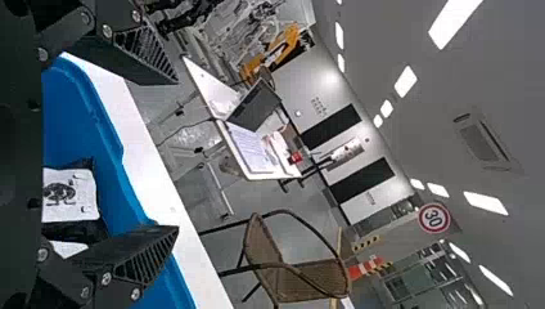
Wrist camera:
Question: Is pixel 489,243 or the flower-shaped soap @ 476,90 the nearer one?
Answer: no flower-shaped soap visible

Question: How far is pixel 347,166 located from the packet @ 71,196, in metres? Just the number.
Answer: 9.00

